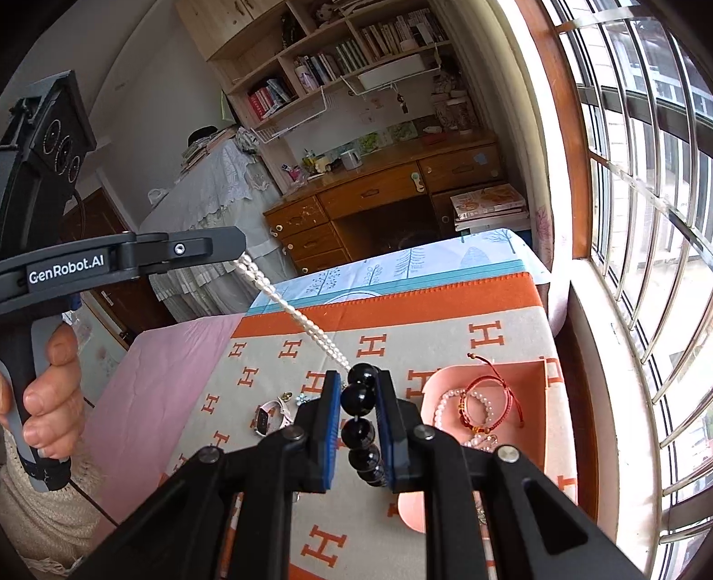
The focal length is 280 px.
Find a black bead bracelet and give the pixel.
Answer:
[360, 422]

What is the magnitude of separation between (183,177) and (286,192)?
32.03 inches

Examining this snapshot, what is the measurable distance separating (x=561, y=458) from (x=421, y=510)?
5.96 inches

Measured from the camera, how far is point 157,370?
3.357 ft

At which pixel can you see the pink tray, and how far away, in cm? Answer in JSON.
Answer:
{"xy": [535, 429], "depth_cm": 21.6}

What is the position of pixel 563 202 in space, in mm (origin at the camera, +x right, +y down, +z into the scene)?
(528, -232, 540)

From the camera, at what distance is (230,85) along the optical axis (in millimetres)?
1142

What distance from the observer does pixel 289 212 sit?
1.341 meters

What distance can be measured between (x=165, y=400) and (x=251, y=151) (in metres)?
1.354

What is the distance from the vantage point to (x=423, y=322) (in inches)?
16.34

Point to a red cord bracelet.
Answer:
(489, 393)

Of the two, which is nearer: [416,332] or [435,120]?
[416,332]

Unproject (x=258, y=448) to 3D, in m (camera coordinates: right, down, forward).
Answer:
(-0.029, 0.045, 0.067)

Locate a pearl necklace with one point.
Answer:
(292,314)

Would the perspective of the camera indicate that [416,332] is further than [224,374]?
No

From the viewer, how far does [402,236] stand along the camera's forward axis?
4.971 ft

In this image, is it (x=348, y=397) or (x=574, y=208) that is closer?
(x=348, y=397)

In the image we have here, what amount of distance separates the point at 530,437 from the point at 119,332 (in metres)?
3.509

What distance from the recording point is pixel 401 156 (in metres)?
1.079

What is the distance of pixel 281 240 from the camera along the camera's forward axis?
1469 millimetres

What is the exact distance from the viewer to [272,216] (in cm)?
137.8

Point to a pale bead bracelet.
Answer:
(446, 402)

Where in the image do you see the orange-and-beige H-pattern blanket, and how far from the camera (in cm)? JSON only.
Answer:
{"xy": [446, 320], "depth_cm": 39.5}
